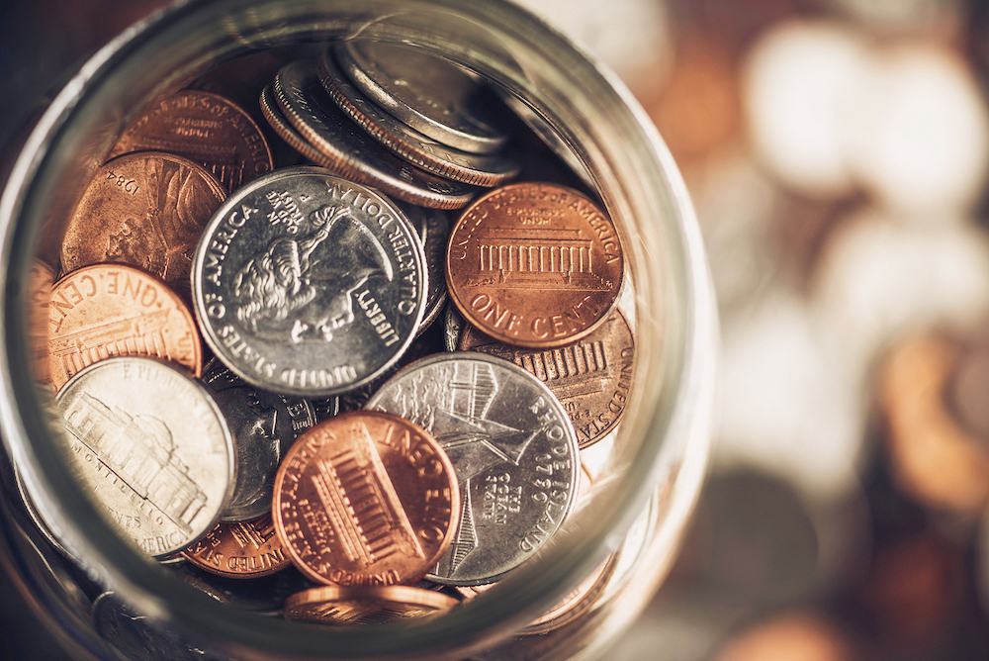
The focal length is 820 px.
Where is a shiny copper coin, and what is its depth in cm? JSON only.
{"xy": [366, 502], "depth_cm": 8.4}
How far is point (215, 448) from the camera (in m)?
0.08
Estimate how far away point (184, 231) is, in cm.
9.2
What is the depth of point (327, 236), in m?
0.09
